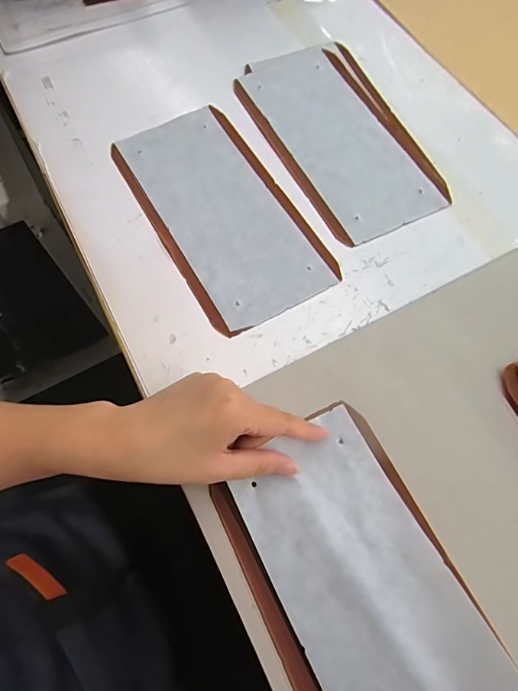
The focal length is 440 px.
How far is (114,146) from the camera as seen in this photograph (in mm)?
455

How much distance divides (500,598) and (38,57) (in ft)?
2.266

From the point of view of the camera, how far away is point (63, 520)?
490mm

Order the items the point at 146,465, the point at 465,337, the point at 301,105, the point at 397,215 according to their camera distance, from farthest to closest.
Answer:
1. the point at 301,105
2. the point at 397,215
3. the point at 465,337
4. the point at 146,465

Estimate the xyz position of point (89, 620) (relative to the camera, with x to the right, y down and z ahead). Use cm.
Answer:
(-14.5, 23.5, 37.5)

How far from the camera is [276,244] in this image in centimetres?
41.5

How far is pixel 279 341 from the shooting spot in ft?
1.221

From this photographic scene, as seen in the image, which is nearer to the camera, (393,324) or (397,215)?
(393,324)

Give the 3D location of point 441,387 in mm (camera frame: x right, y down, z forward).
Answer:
(147, 34, 351)

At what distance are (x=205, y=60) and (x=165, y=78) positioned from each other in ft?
0.169

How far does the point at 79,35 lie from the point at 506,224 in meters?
0.526

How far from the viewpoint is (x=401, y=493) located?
1.072 ft

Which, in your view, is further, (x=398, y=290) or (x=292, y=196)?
(x=292, y=196)

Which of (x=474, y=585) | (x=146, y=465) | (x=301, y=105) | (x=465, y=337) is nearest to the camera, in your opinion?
(x=146, y=465)

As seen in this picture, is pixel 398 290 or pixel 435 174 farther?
pixel 435 174

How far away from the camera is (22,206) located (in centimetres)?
57.5

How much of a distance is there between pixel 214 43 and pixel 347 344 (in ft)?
1.320

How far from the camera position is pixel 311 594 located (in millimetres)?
287

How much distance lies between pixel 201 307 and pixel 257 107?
0.251 m

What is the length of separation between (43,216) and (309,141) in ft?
1.275

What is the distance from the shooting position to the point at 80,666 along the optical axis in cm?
33.6

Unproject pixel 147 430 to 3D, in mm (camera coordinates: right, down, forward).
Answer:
(-71, 54, 279)

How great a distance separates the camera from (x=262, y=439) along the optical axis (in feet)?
1.036
